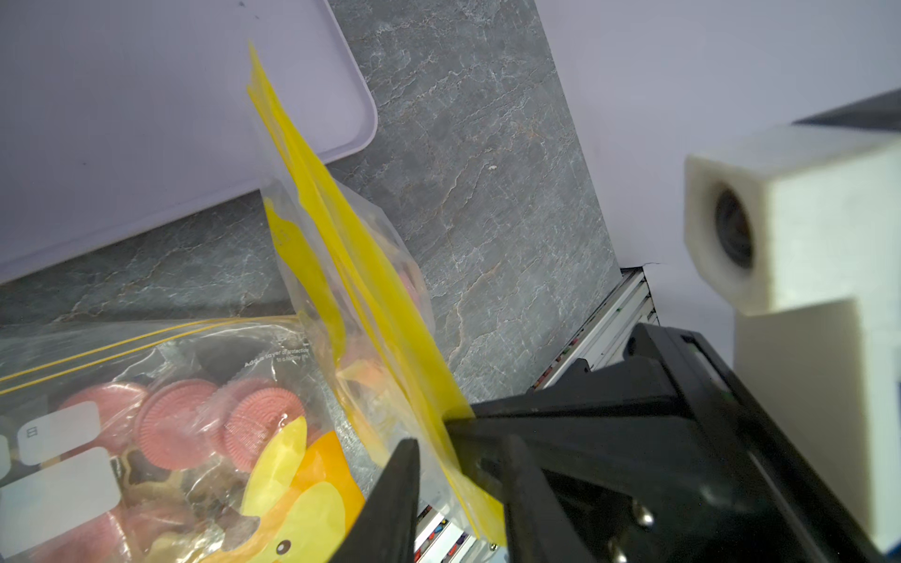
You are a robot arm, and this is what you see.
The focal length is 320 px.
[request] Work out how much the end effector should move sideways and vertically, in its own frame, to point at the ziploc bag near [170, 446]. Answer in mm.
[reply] Left 155 millimeters, down 67 millimeters.
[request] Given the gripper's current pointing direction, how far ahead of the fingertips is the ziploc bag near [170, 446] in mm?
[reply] 53 millimeters.
